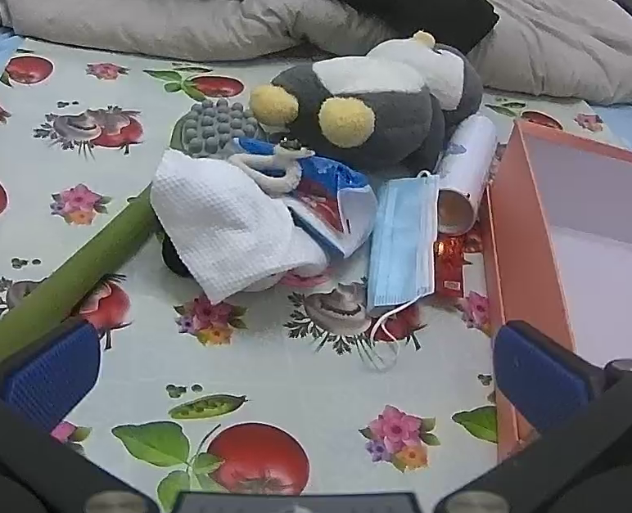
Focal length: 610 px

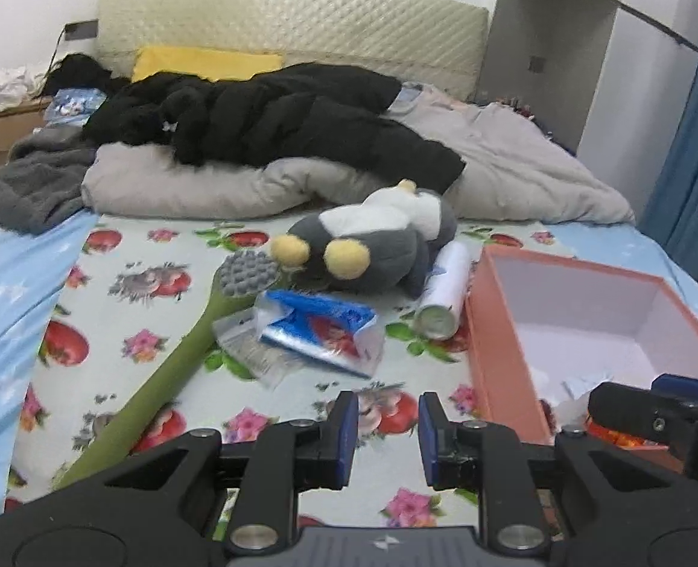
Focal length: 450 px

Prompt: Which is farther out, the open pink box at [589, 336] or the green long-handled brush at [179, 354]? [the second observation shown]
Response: the open pink box

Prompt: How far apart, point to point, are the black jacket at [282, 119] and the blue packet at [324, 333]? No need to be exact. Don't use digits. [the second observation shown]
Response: nineteen inches

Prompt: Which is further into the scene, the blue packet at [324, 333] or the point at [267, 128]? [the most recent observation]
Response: the point at [267, 128]

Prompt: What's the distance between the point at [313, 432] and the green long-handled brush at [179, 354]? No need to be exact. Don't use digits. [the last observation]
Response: seventeen inches

